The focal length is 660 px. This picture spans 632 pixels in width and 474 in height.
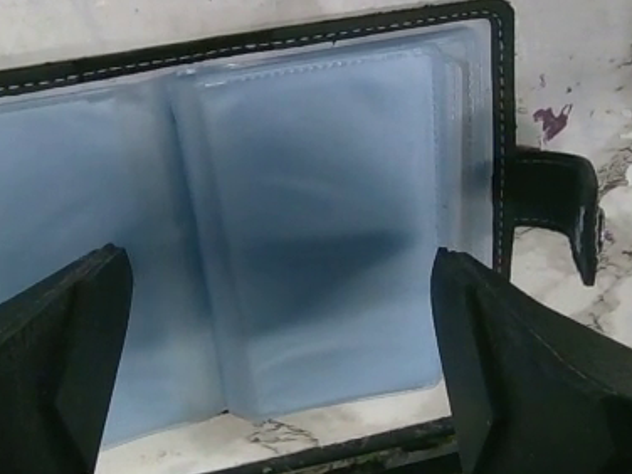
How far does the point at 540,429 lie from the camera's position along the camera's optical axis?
0.280 feet

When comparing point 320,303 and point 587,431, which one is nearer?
point 587,431

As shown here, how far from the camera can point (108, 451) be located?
191 millimetres

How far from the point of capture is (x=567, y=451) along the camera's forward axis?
77mm

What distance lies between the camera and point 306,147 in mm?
150

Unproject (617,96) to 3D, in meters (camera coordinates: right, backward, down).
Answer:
(0.080, -0.172, -0.037)

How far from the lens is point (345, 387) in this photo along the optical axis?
184mm

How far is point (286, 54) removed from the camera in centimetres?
14.3

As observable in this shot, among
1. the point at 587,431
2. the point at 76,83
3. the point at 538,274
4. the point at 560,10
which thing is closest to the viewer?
the point at 587,431

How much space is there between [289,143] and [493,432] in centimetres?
7.5

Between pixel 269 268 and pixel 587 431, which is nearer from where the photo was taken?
pixel 587 431

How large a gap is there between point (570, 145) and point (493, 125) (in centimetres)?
2.6

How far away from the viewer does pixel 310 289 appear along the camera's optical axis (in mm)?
166

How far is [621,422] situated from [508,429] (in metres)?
0.037

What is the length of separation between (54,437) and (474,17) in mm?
124

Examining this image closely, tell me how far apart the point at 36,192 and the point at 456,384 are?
0.318 feet

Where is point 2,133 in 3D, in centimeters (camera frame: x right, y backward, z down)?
(-6.6, -13.5, -2.2)

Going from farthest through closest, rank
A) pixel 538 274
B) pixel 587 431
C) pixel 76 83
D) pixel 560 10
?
pixel 538 274, pixel 560 10, pixel 76 83, pixel 587 431

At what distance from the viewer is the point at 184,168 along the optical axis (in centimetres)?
14.6

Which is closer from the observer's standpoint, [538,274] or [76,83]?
[76,83]

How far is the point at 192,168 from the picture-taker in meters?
0.146

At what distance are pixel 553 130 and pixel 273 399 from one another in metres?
0.104

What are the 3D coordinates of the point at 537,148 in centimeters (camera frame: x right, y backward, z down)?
(5.9, -17.3, -2.3)
